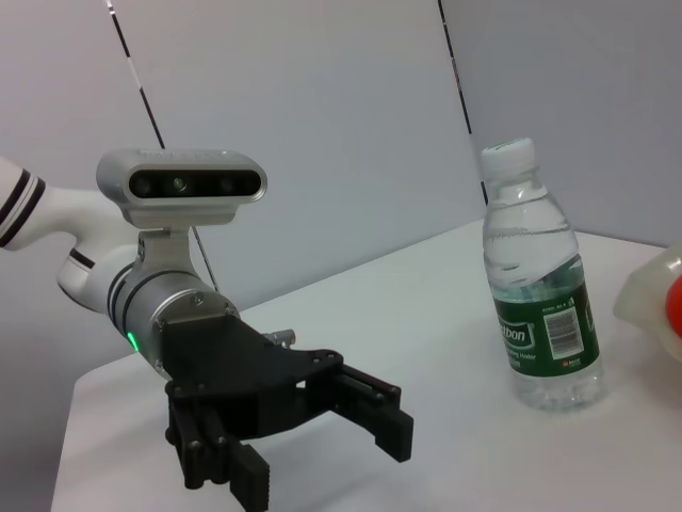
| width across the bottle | 0.058 m. |
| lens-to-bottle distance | 0.405 m. |
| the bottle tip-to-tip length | 0.179 m. |
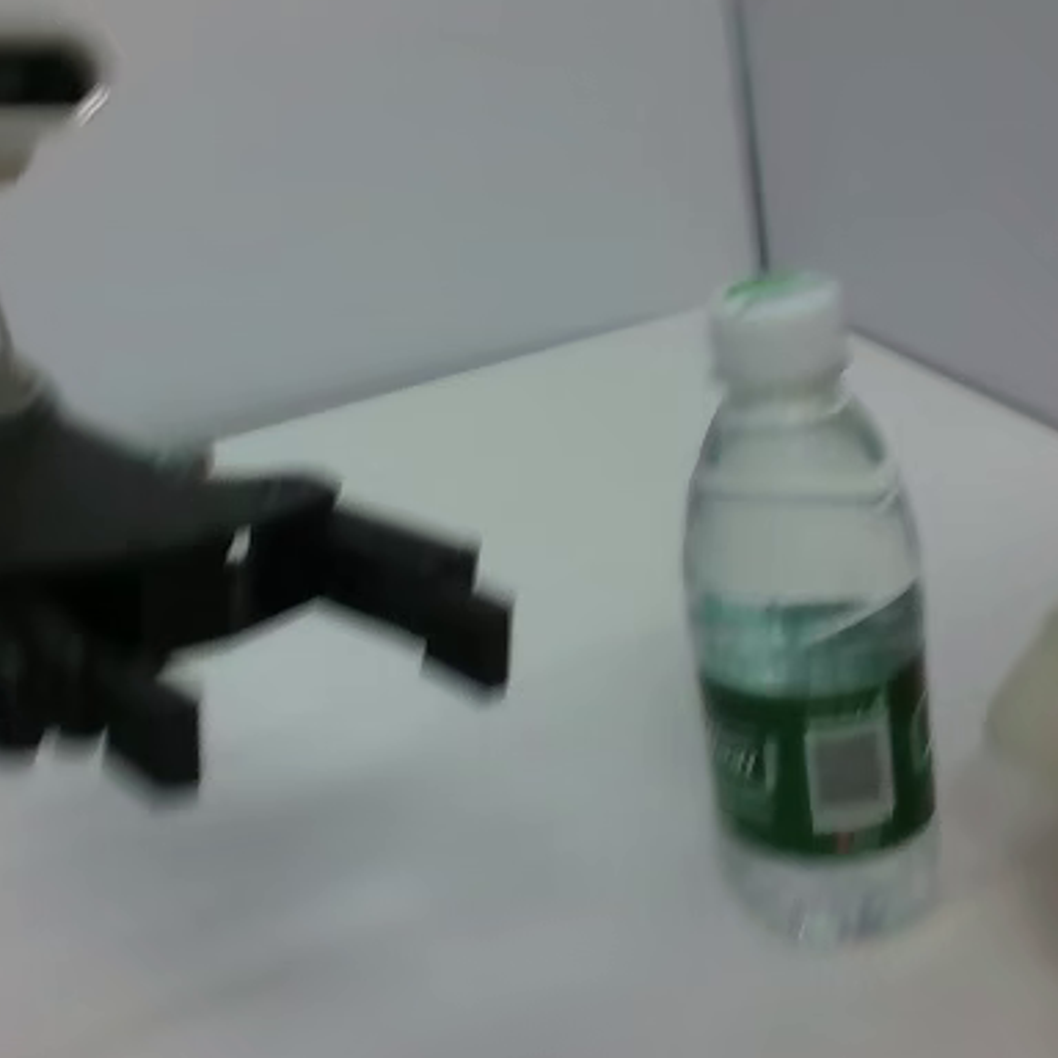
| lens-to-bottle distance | 0.408 m. |
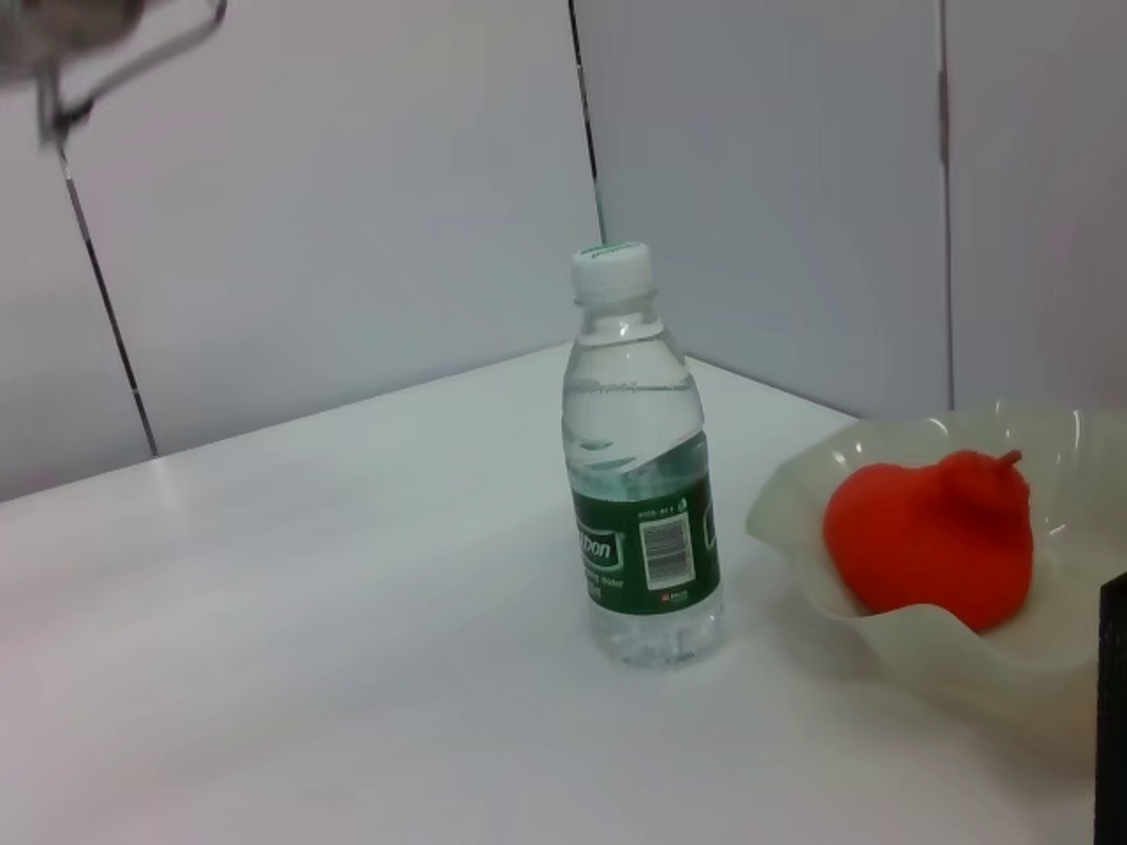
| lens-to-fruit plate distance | 0.378 m. |
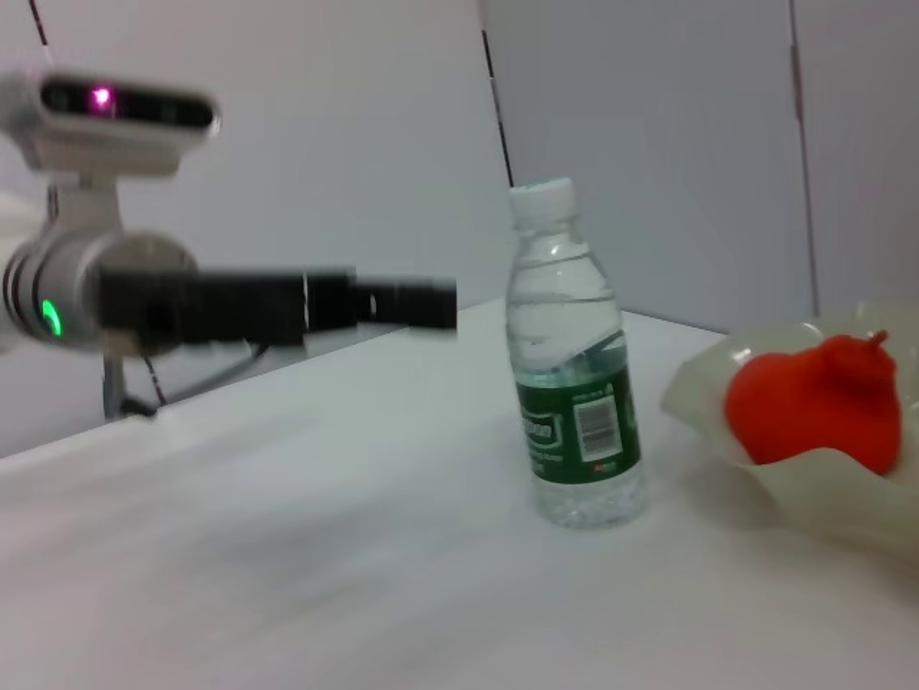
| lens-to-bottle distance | 0.426 m. |
